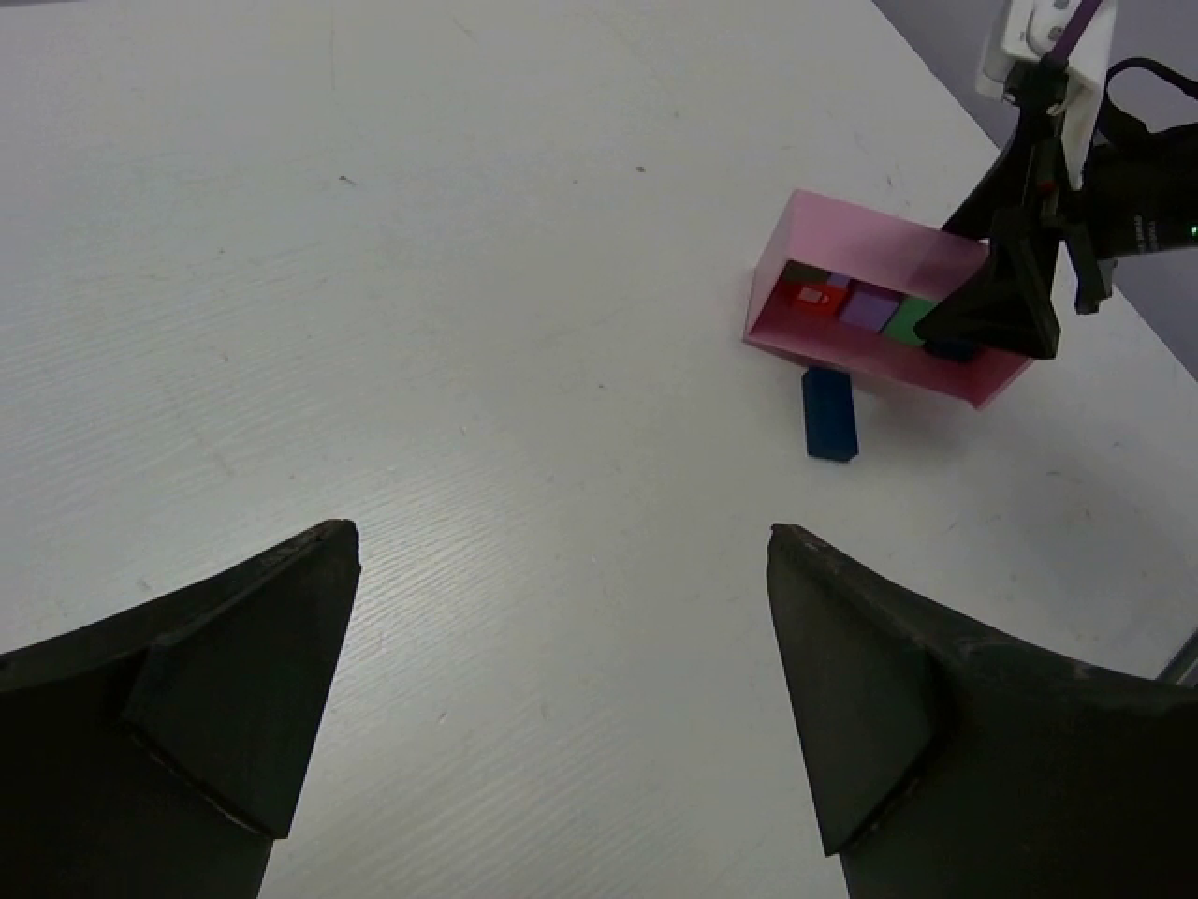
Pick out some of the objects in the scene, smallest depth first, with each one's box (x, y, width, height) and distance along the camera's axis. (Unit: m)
1. purple block: [839, 285, 63, 47]; 0.469 m
2. dark blue block: [803, 367, 56, 96]; 0.470 m
3. red block: [779, 283, 69, 34]; 0.493 m

